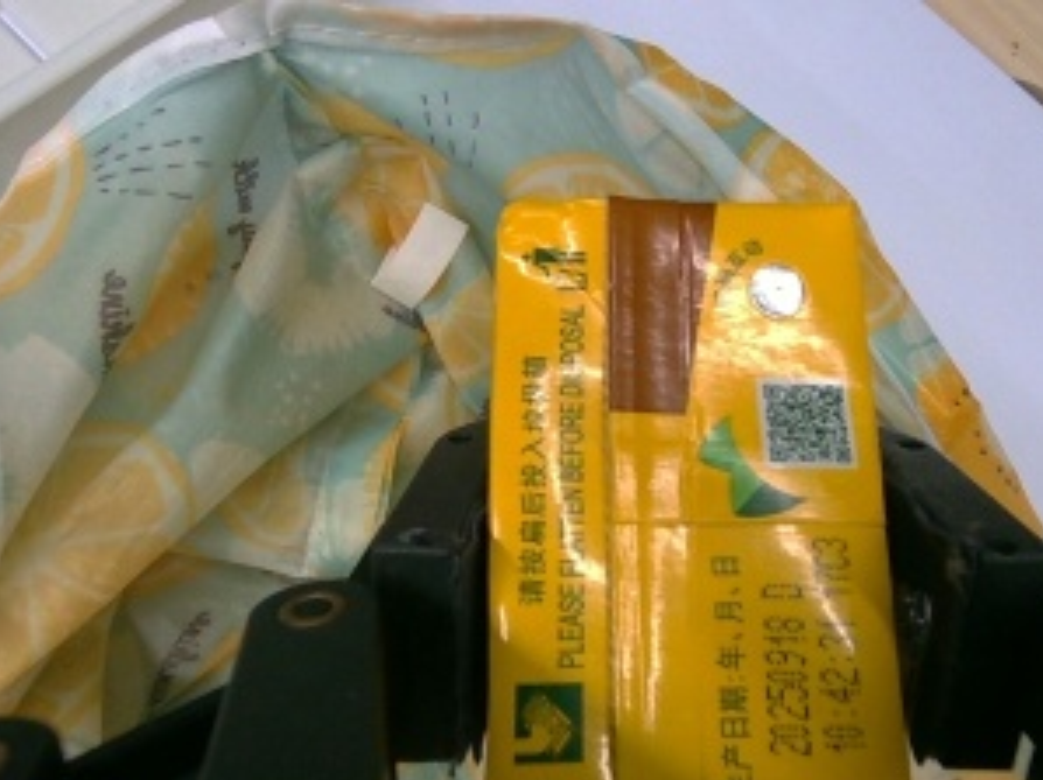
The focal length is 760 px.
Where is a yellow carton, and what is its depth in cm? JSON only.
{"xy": [698, 690], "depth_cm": 7.5}
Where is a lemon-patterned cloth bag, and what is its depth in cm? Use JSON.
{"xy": [162, 403], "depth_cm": 12.7}
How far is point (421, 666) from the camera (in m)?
0.072
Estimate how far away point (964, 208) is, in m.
0.225
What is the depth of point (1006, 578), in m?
0.068
